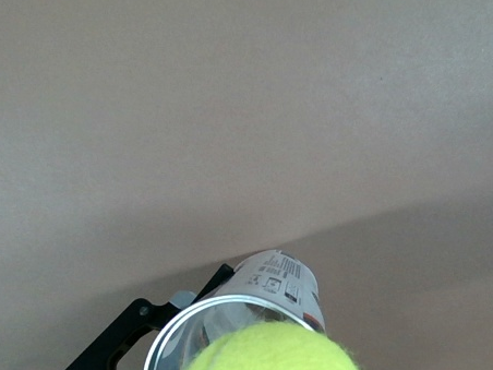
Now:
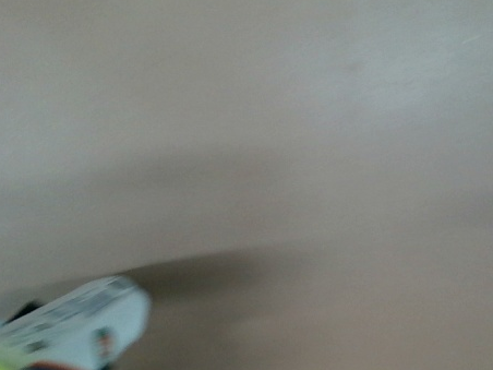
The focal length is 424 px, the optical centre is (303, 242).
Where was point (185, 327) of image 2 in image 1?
[361, 307]
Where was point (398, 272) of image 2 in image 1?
out of view
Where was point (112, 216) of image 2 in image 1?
[276, 175]
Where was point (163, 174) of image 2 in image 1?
[335, 117]
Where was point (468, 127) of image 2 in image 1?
out of view
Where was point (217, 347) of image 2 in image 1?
[399, 328]
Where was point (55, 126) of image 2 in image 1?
[209, 70]
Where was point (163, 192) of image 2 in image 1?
[335, 140]
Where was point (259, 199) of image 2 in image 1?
[447, 138]
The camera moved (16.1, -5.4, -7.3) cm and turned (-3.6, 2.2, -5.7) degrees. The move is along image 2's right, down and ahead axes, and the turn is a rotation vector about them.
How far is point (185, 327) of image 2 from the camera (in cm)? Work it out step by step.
Same point in image 1: (361, 307)
Lens distortion: small
Without the rotation = (361, 307) rotated by (3.6, -2.2, 5.7) degrees = (339, 284)
Parallax in x = 339 - 185 = 154 px
Pixels from centre = 339 - 303 = 36 px
Depth = (focal length · move right - pixels from centre · move ahead) / parallax = (424 · 16.1 - 36 · (-7.3)) / 154 = (6826.4 - (-262.8)) / 154 = 7089.2 / 154 = 46.0 cm
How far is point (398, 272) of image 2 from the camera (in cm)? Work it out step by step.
Same point in image 1: out of view, so can't triangulate
Depth by eye ≈ 45.6 cm
